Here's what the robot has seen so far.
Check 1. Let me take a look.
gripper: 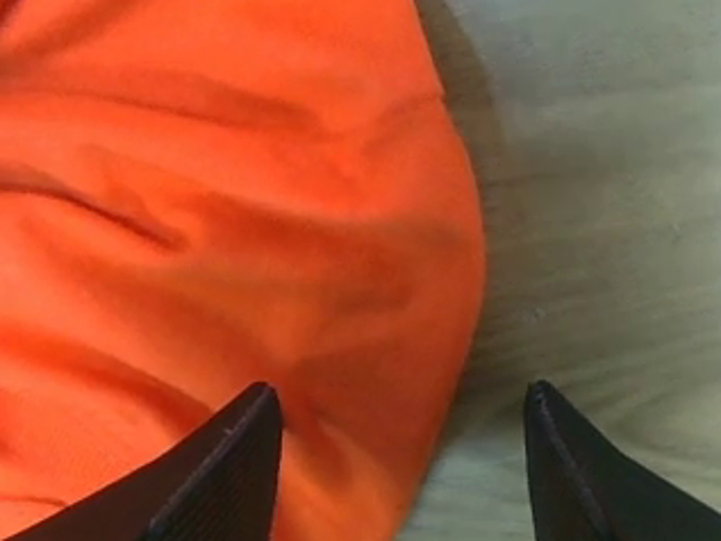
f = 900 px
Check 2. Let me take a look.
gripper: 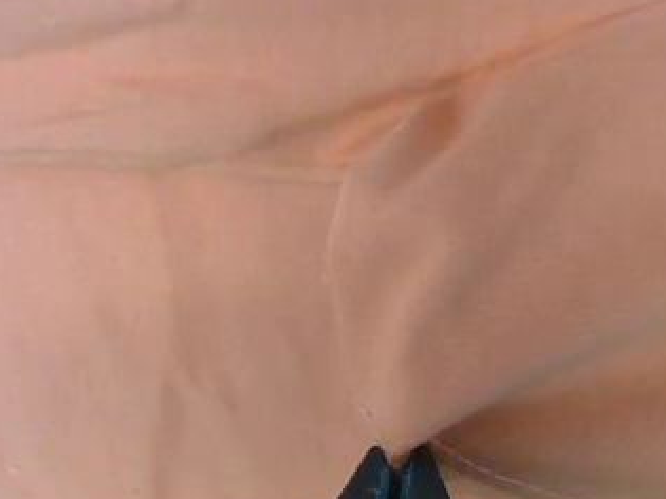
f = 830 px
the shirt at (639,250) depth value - 5.7 inches
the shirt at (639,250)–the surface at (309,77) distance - 2.7 inches
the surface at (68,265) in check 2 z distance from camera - 7.8 inches
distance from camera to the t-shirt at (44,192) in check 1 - 5.8 inches
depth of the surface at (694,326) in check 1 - 5.4 inches
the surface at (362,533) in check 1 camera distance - 6.4 inches
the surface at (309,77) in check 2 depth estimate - 6.4 inches
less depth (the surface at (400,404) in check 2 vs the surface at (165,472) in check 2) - the surface at (400,404) in check 2
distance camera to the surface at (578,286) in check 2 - 5.9 inches
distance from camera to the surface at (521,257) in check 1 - 5.6 inches
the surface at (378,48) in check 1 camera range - 5.2 inches
